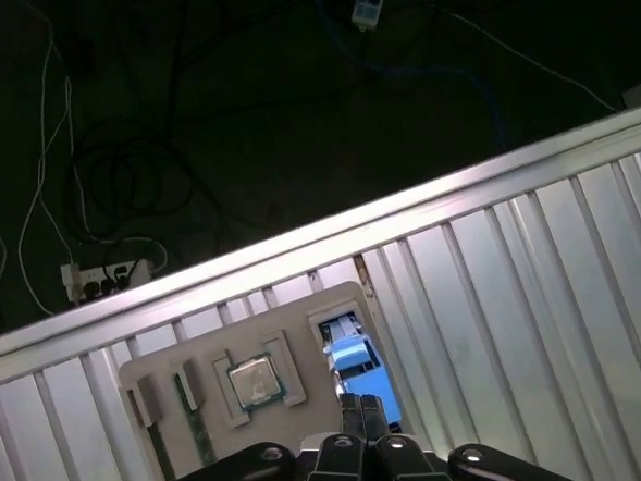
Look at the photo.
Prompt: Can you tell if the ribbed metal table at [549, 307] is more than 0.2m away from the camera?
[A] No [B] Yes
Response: [B] Yes

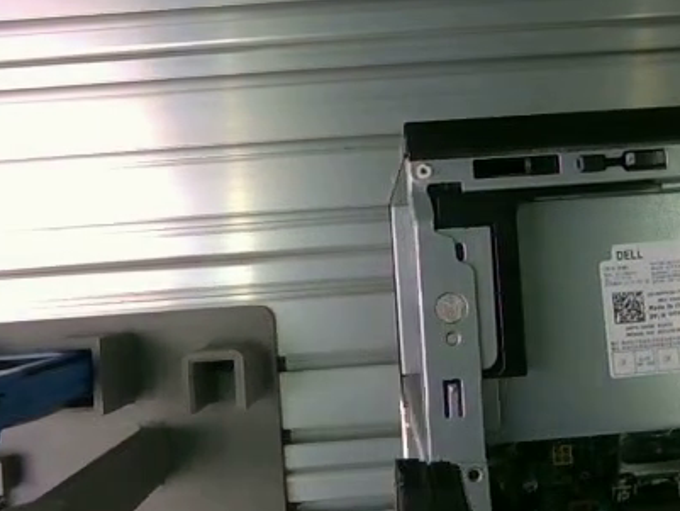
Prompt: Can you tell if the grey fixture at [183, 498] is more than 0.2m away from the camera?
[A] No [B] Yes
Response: [B] Yes

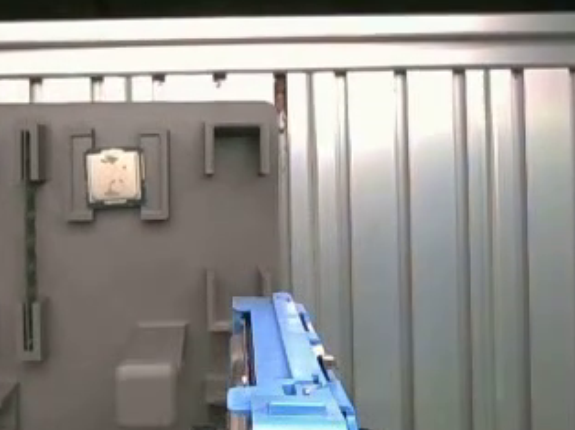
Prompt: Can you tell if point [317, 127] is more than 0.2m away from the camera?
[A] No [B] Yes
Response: [B] Yes

